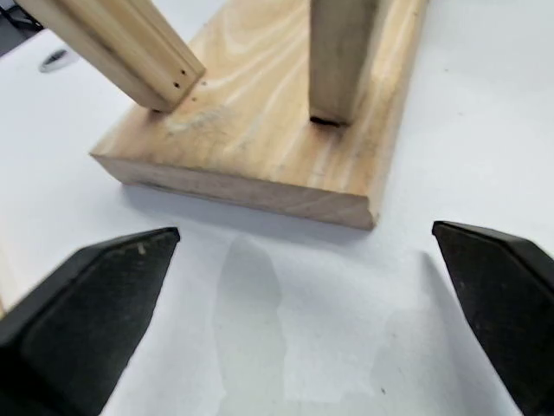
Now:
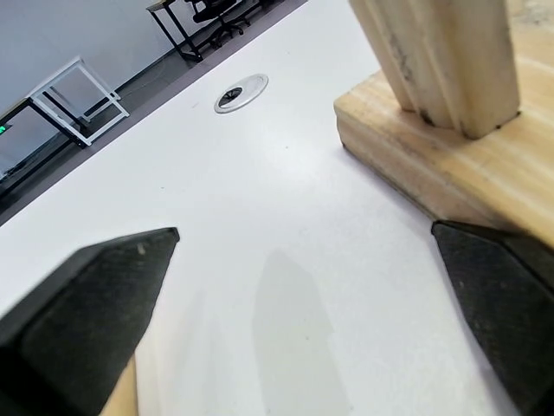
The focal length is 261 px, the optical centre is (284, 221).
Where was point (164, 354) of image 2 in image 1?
[21, 242]
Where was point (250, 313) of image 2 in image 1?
[87, 203]
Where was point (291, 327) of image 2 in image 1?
[115, 202]
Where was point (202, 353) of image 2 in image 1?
[51, 232]
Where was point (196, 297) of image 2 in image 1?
[45, 205]
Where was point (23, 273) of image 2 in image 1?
out of view
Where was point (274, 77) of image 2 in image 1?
hidden
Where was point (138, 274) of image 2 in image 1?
on the gripper
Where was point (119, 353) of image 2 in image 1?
on the gripper
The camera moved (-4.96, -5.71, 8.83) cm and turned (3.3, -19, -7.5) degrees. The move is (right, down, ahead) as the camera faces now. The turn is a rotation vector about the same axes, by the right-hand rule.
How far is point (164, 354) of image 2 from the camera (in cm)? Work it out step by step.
Same point in image 1: (21, 242)
Lens distortion: small
With the camera's turn undone = (21, 242) rotated by (-3.3, 19, 7.5) degrees = (154, 229)
Disparity in y = 229 − 354 = -125 px
Pixels from centre = 229 − 221 = 8 px
Depth = (focal length × move down − pixels from centre × move ahead) ÷ disparity = (261 × (-5.71) − 8 × 8.83) ÷ (-125) = (-1490.31 − 70.64) ÷ (-125) = -1560.95 ÷ (-125) = 12.5 cm
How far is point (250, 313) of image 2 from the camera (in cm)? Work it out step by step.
Same point in image 1: (87, 203)
Lens distortion: small
With the camera's turn undone = (87, 203) rotated by (-3.3, 19, 7.5) degrees = (202, 204)
Disparity in y = 204 − 313 = -109 px
Pixels from centre = 204 − 221 = -17 px
Depth = (focal length × move down − pixels from centre × move ahead) ÷ disparity = (261 × (-5.71) − (-17) × 8.83) ÷ (-109) = (-1490.31 − (-150.11)) ÷ (-109) = -1340.2 ÷ (-109) = 12.3 cm
